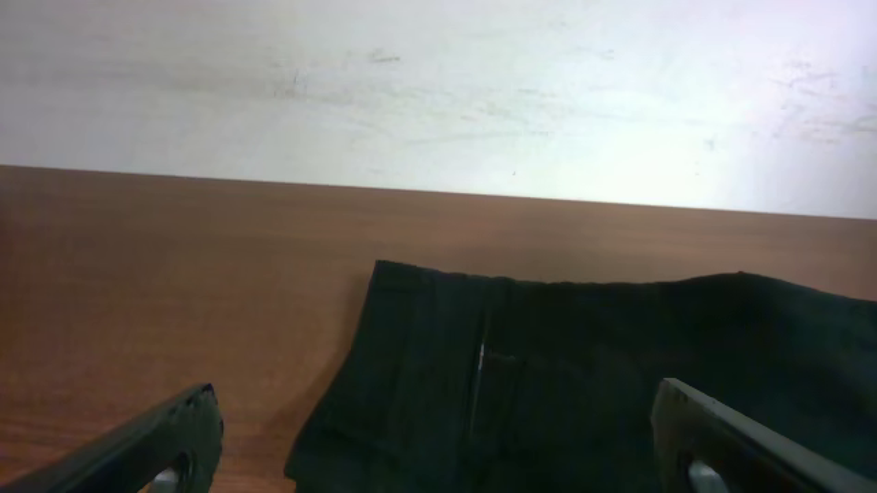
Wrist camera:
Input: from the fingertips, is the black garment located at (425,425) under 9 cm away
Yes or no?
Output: no
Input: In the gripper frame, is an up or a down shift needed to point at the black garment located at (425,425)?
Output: down
